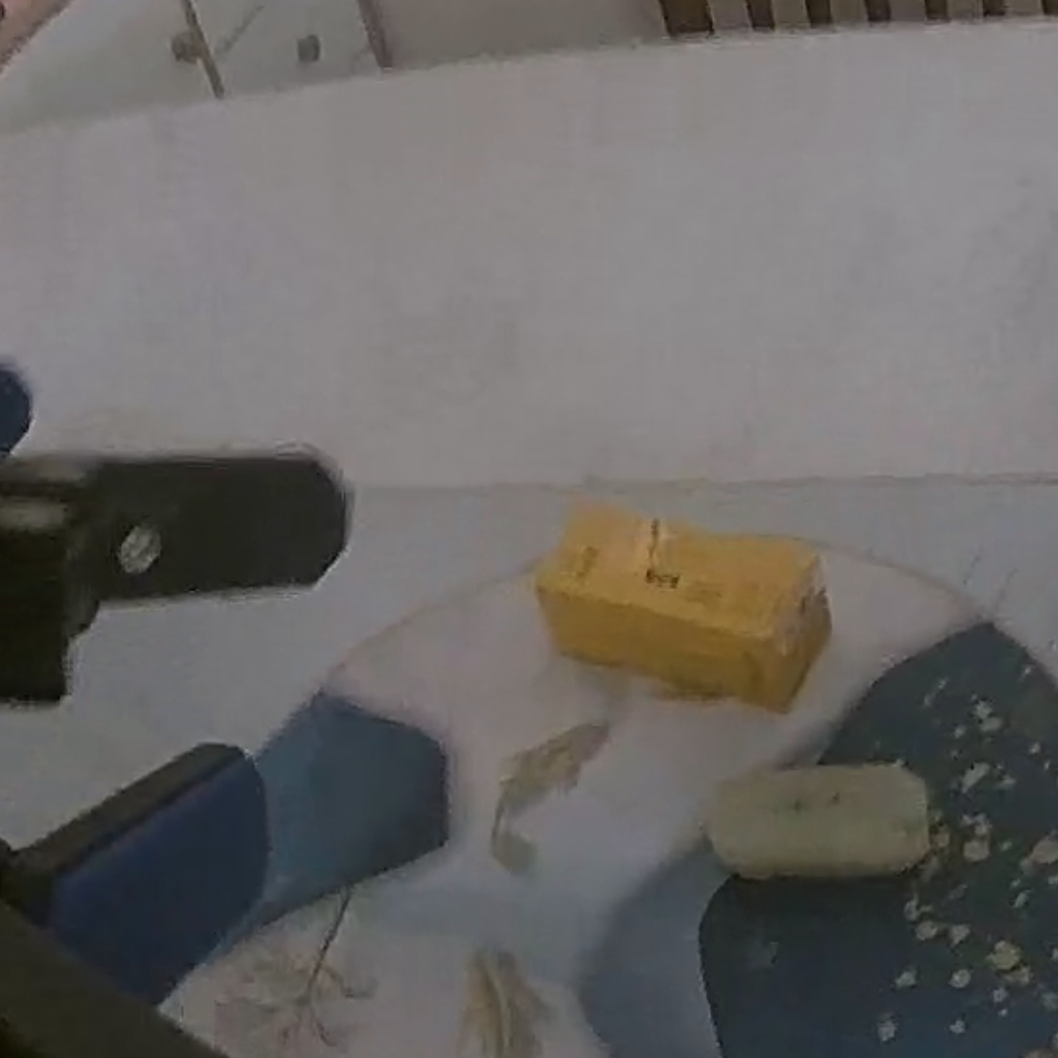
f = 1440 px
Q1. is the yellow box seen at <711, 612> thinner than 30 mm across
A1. No.

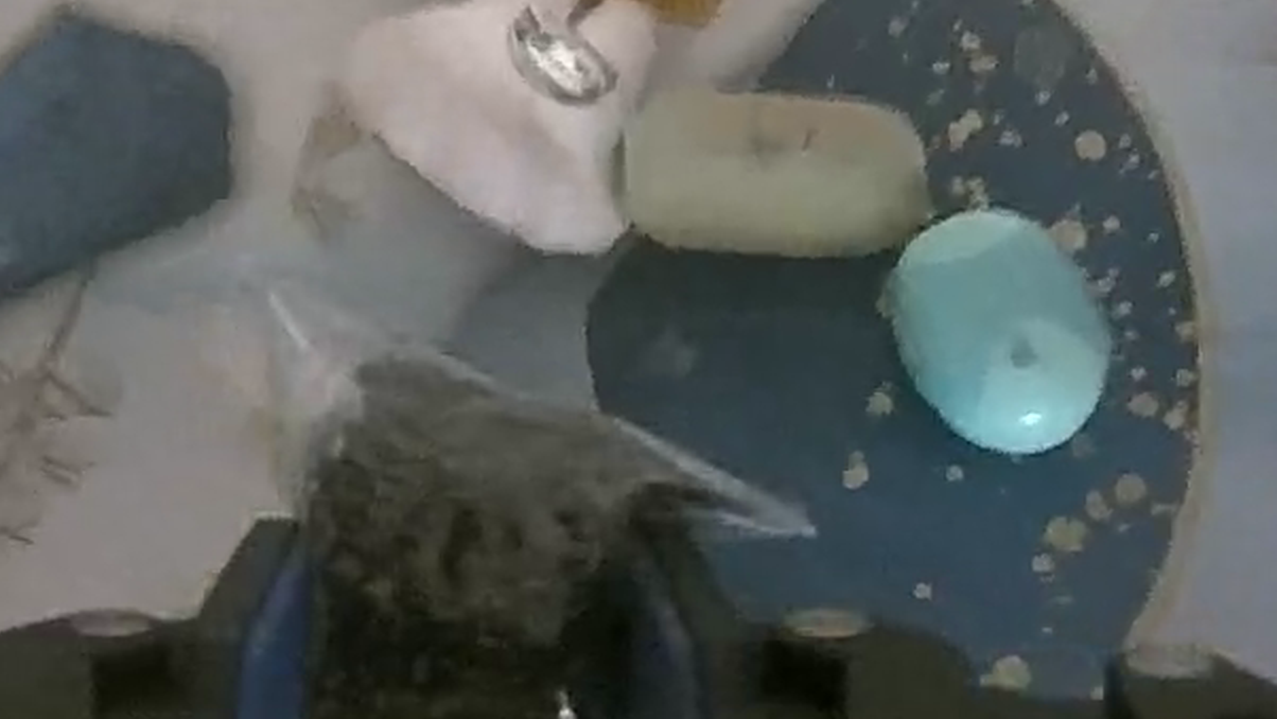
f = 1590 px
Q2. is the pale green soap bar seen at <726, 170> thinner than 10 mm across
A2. No.

